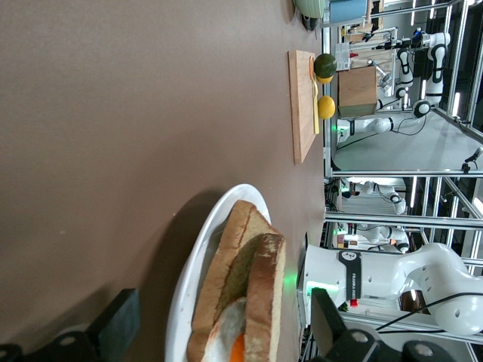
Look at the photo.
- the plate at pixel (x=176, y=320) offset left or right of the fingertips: left 31 mm
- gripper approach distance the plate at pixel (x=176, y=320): 12 mm
